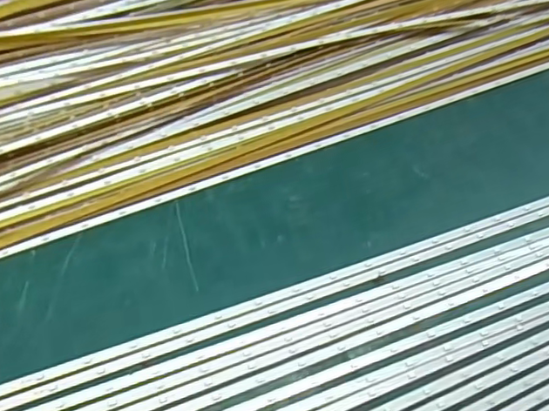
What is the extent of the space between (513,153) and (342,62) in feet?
0.490

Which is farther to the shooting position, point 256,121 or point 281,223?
point 256,121

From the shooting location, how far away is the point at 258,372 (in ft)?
1.101

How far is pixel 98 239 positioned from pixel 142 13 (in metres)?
0.213

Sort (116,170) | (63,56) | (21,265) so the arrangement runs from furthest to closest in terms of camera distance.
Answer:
(63,56) > (116,170) > (21,265)

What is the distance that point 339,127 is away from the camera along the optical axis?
45.6cm

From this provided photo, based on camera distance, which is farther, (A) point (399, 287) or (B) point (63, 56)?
(B) point (63, 56)

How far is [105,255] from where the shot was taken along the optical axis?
1.223 feet

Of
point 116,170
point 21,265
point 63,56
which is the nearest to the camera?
point 21,265

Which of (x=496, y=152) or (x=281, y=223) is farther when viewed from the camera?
(x=496, y=152)

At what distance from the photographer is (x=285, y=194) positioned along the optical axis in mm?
413

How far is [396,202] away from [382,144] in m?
0.058

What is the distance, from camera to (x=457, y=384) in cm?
34.2

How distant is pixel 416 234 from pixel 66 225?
0.230 meters

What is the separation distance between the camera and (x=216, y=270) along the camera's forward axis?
37.3 centimetres

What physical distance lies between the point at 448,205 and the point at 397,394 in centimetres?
14.2

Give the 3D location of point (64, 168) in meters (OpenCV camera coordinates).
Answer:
(-0.141, -0.025, 0.395)

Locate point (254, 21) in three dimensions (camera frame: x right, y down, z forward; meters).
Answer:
(-0.017, -0.156, 0.491)

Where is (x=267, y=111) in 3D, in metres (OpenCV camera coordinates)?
(-0.005, -0.072, 0.450)

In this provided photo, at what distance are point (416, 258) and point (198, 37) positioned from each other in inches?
9.60

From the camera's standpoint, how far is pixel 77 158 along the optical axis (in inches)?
15.78

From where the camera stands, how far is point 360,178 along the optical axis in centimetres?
42.9

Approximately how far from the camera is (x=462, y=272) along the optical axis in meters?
0.386
